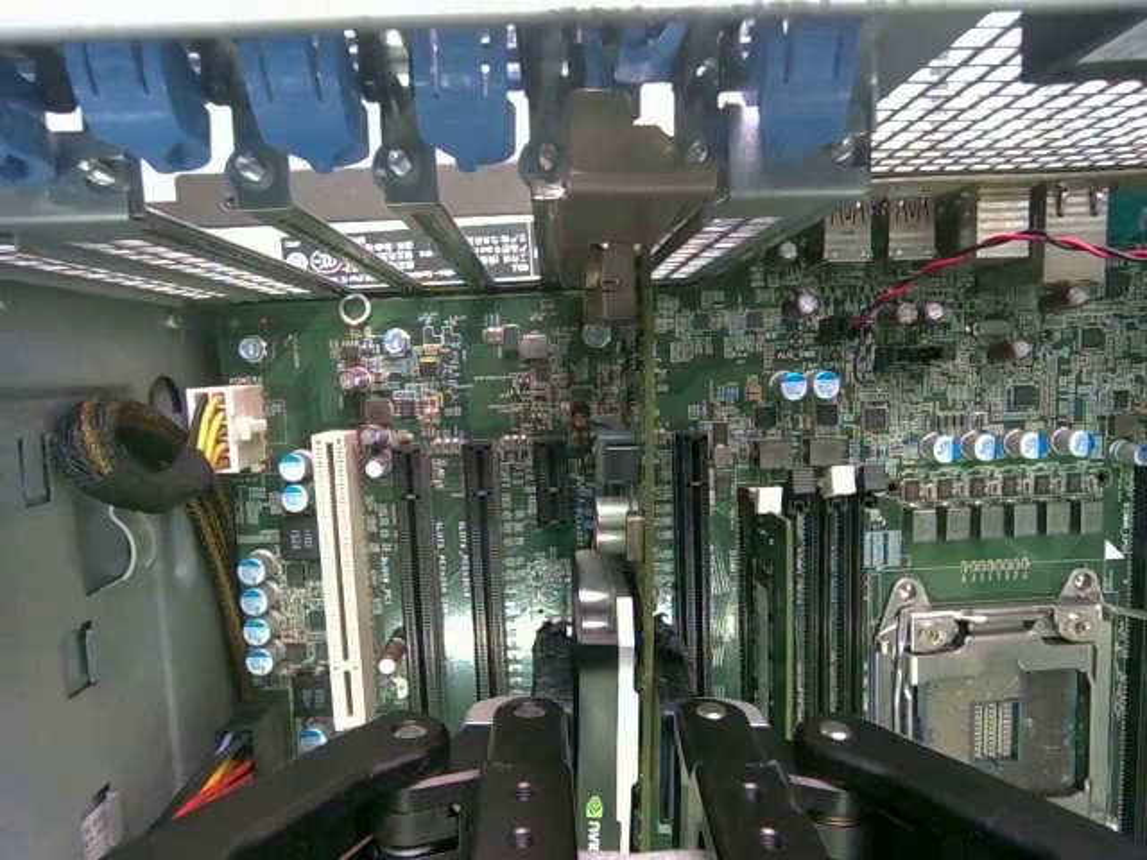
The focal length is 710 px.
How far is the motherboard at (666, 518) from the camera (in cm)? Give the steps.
Physical size ≈ 27.4 cm
Endpoints: (237, 500), (1132, 538)
Size in the image = √((1132 − 237)² + (538 − 500)²) = 896 px
Depth = focal length × physical size ÷ size in the image = 710 × 27.4 ÷ 896 = 21.7 cm
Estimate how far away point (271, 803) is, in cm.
8.3
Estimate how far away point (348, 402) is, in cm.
20.6
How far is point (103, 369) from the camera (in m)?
0.16
